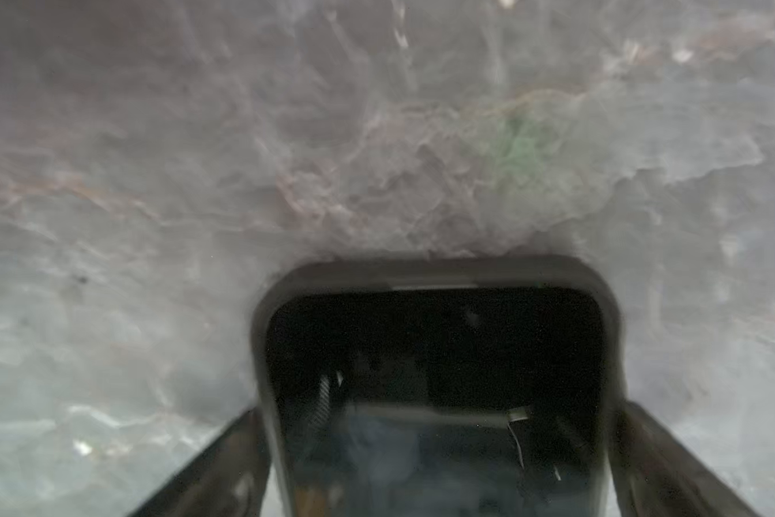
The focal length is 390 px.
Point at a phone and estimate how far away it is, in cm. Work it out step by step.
Pixel: (439, 376)
Edge pixels: (265, 423), (610, 413)
Apparent size = sqrt((610 - 265)^2 + (423 - 413)^2) = 345 px
Actual size ≈ 7.9 cm
Distance = focal length * actual size / apparent size = 390 * 7.9 / 345 = 8.9 cm
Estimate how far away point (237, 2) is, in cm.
6.8
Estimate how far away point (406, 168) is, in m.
0.077
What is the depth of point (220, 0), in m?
0.068
